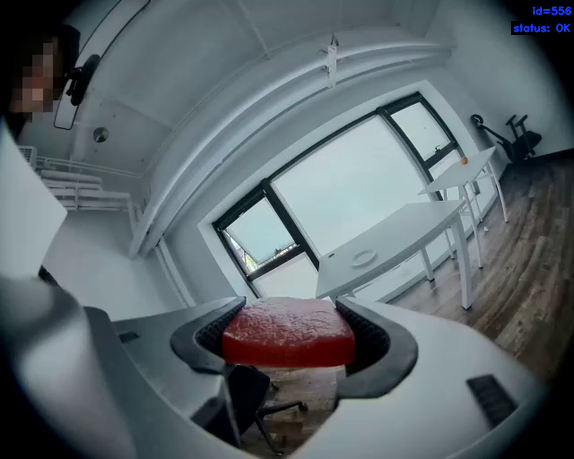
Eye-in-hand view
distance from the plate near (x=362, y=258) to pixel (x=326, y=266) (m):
0.28
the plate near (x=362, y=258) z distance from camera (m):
0.67
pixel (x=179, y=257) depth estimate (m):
1.62
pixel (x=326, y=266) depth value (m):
0.89
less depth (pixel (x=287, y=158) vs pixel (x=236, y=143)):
pixel (x=236, y=143)
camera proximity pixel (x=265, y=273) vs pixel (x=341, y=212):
pixel (x=341, y=212)
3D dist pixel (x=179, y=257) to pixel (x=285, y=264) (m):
1.53
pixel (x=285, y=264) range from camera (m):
1.62
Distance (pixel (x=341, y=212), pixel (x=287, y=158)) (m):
0.83
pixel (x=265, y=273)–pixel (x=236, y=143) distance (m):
1.48
